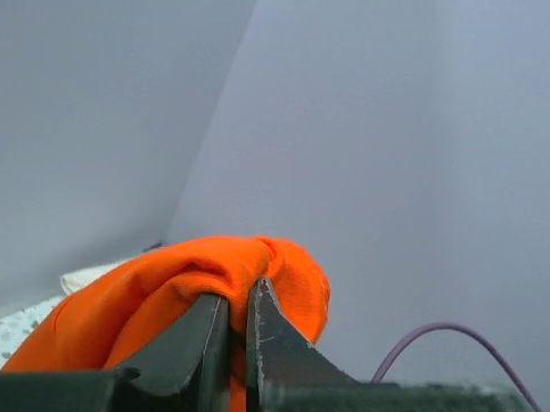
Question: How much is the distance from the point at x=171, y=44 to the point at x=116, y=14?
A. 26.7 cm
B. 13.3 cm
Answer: B. 13.3 cm

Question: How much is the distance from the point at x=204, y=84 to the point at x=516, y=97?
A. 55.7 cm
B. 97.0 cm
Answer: A. 55.7 cm

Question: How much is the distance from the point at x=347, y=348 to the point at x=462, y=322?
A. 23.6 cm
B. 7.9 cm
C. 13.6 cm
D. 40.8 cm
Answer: A. 23.6 cm

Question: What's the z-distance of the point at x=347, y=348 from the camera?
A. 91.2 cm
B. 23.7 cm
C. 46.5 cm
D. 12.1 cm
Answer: A. 91.2 cm

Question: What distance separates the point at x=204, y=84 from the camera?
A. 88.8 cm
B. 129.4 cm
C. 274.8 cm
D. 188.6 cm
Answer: A. 88.8 cm

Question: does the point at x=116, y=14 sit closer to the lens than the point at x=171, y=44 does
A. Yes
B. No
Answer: A. Yes

